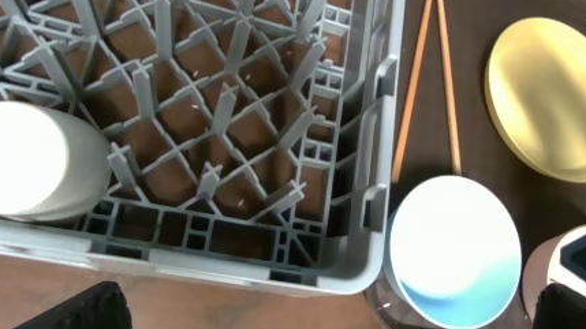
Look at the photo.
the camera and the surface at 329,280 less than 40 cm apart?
Yes

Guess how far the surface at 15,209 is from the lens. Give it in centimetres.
That's 23.4 cm.

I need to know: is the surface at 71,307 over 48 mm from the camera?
Yes

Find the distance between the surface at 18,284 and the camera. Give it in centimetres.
Roughly 31.2 cm.

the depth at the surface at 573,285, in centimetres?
Roughly 39.7 cm from the viewpoint.

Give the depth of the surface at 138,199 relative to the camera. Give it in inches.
Roughly 13.0 in from the viewpoint.

